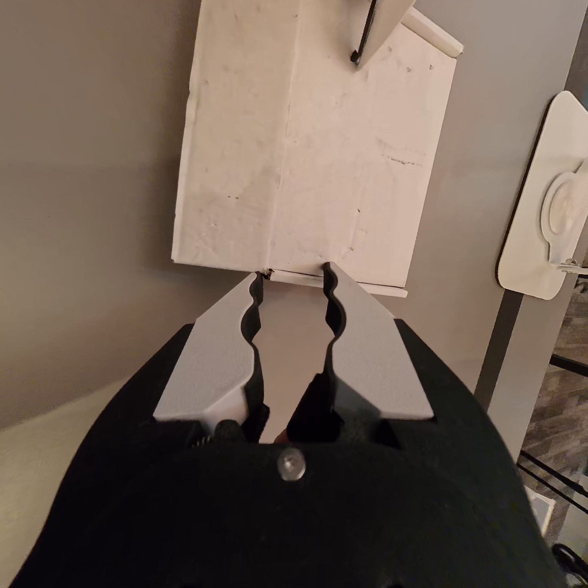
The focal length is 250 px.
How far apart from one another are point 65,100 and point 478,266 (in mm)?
373

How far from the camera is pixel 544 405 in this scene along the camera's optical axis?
227.4 cm

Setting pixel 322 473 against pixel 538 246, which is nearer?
pixel 322 473

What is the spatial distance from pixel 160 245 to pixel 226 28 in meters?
0.114

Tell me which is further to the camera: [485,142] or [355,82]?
[485,142]

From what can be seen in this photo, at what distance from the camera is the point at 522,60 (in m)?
0.246

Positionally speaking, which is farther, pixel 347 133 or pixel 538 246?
pixel 538 246

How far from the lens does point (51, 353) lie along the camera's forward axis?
0.147 metres

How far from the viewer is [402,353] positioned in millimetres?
80

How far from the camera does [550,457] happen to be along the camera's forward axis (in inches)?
102.50

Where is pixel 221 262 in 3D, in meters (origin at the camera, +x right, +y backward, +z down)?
(-0.038, -0.130, -0.016)

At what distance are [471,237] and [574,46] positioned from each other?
24.0cm

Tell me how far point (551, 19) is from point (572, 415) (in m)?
3.884

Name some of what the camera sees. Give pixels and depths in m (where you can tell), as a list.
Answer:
- box (302, 152): 0.130 m
- clear hook (562, 205)

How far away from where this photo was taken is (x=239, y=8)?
11.0 centimetres

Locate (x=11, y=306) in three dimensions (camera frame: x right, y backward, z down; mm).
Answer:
(-155, -135, 7)

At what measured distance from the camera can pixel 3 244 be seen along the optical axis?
0.129 m

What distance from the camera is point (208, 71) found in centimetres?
11.2
